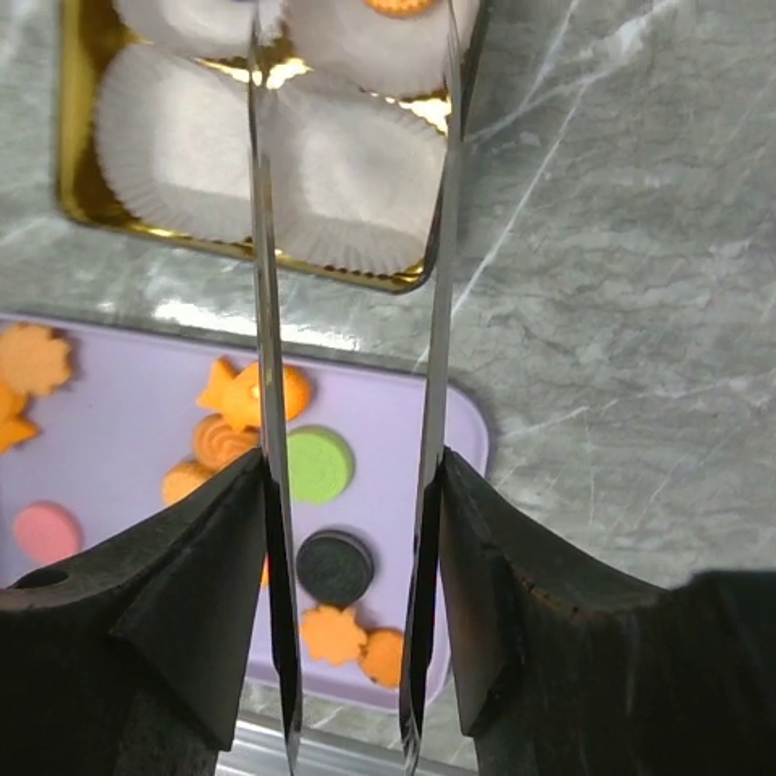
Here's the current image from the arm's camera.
1. If the gripper must move away from the pink disc, should it shift left or right in this view?
right
2. Which side of the orange cookie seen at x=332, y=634, right or left as the camera sees it, would you poke so that it slides closer to the pink disc?
right
